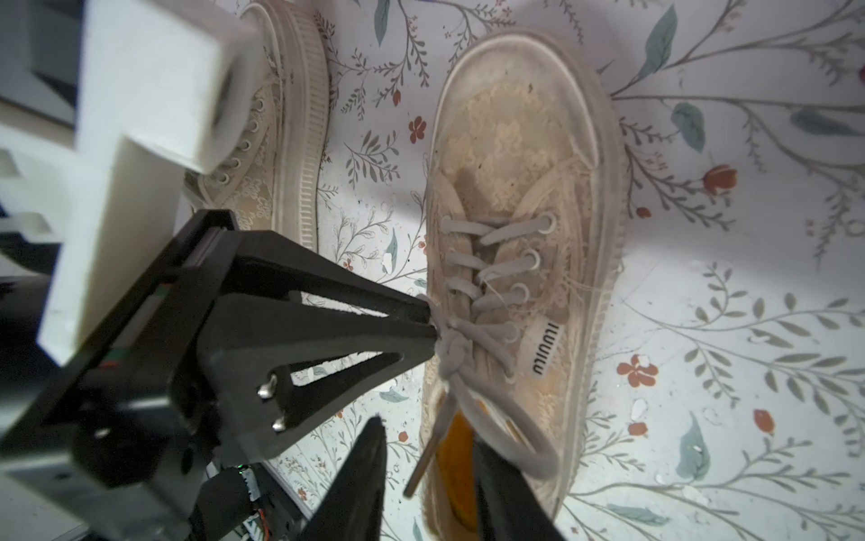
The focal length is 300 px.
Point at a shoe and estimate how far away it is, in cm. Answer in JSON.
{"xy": [527, 167], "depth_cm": 13.8}
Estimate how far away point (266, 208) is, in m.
0.251
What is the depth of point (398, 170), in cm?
23.6
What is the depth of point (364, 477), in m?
0.069
